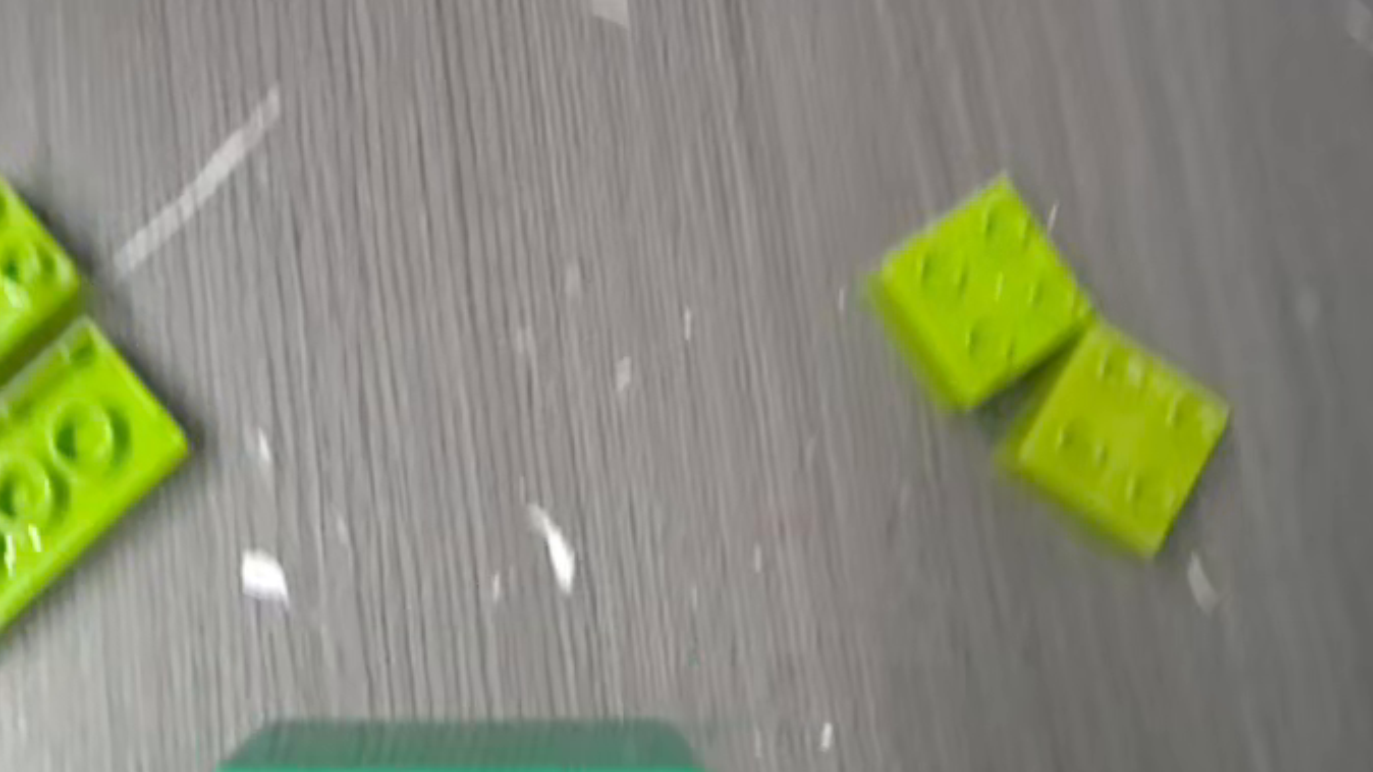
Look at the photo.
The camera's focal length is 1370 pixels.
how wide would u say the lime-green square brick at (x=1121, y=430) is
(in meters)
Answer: 0.03
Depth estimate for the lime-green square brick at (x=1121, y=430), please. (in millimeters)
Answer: 272
